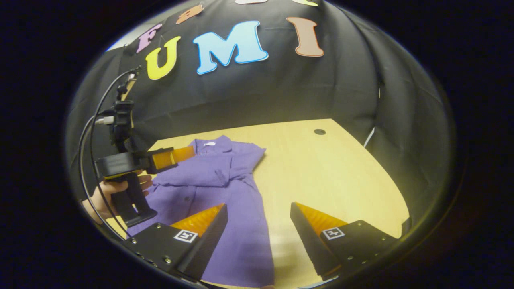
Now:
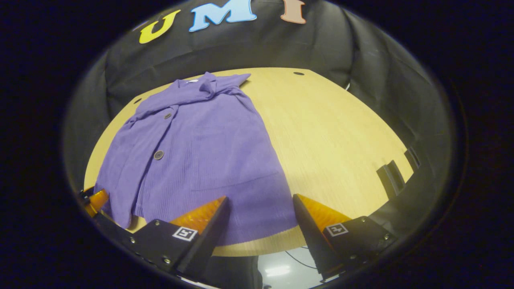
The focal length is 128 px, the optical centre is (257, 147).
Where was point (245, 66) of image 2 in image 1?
[263, 122]
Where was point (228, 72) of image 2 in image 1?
[246, 129]
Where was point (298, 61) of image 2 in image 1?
[320, 110]
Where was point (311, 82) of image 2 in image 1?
[332, 149]
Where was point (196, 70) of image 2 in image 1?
[213, 124]
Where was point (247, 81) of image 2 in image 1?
[264, 156]
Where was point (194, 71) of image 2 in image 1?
[212, 125]
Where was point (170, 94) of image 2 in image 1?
[188, 166]
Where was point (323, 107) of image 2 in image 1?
[337, 198]
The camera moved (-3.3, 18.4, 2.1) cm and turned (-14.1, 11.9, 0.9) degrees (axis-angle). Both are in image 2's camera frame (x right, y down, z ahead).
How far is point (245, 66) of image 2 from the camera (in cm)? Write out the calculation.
In image 1: (263, 122)
Lens distortion: too large to triangulate
Depth ≈ 54.3 cm
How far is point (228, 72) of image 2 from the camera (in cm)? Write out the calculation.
In image 1: (246, 129)
Lens distortion: too large to triangulate
Depth ≈ 52.0 cm
